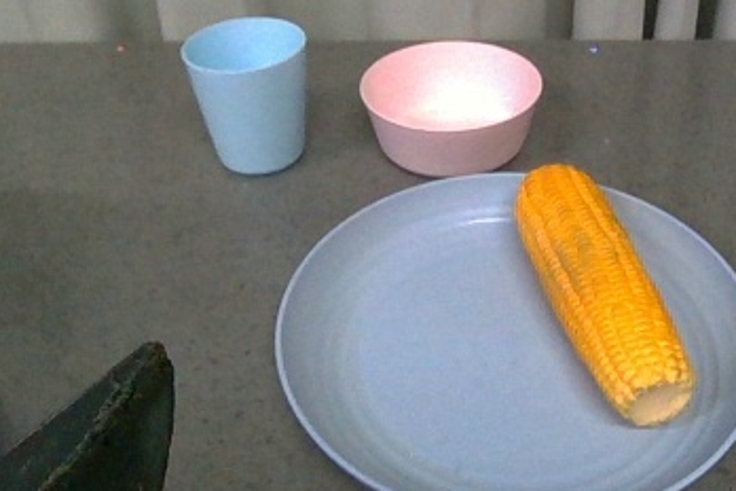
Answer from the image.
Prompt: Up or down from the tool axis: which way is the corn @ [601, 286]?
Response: Down

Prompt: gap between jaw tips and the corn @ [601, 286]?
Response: Approx. 11.6 in

